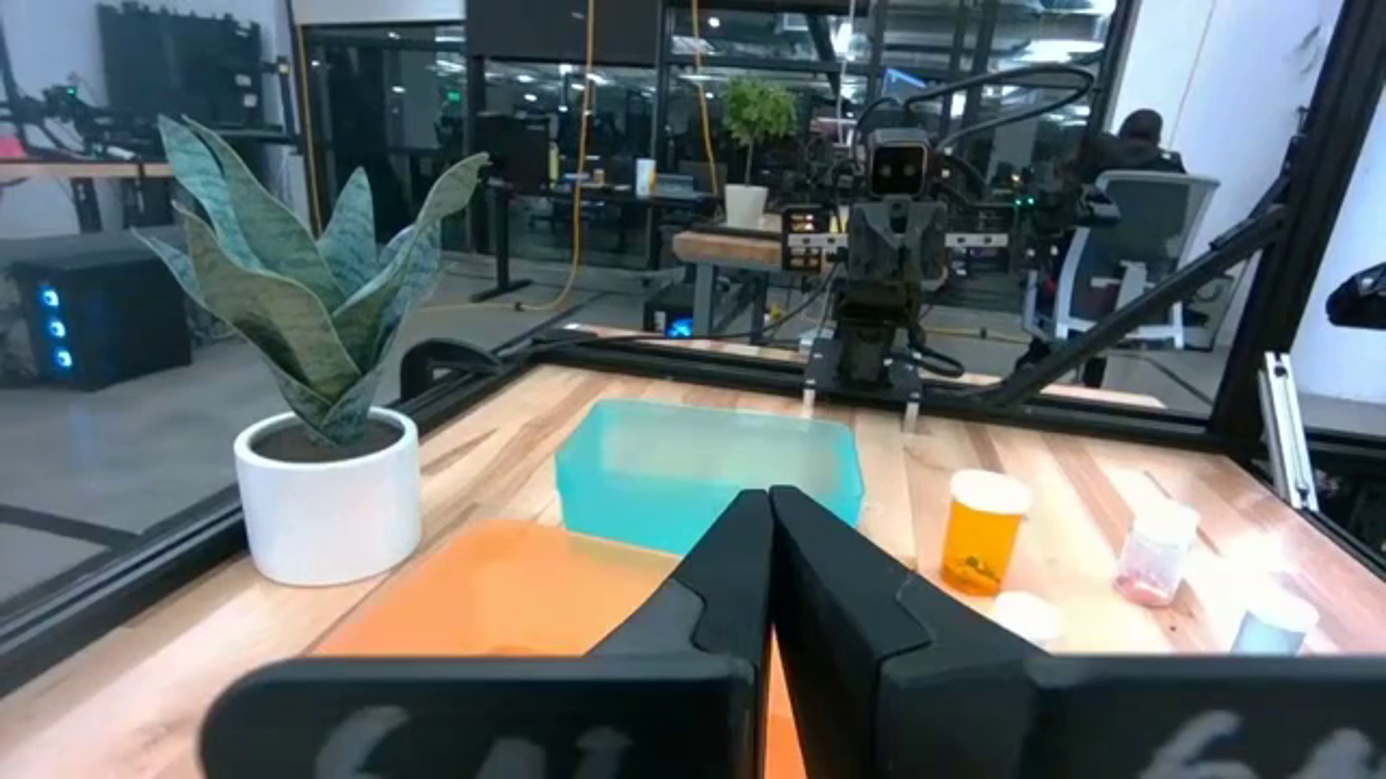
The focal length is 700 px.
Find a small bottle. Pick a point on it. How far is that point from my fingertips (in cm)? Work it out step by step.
Where the fingertips would meet: at (764, 519), depth ≈ 11.0 cm
Small bottle: at (1161, 537), depth ≈ 41.8 cm
Forward = object depth - fingertip depth = 41.8 - 11.0 = 30.8 cm
Right of the fingertips ≈ 26.8 cm
Down from the fingertips ≈ 6.6 cm
Straight-line distance = √(forward² + right² + down²) = √(30.8² + 26.8² + 6.6²) = 41.4 cm
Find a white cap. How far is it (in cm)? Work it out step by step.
Location: (992, 494)
Opposite edges: (950, 484), (1031, 500)
Size in pixels = √((1031 - 950)² + (500 - 484)²) = 83 px
Actual size ≈ 4.7 cm
Depth = focal length × actual size / size in pixels = 700 × 4.7 / 83 = 39.6 cm
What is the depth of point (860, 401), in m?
0.749
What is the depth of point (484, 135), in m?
4.319
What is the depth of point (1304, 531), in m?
0.541
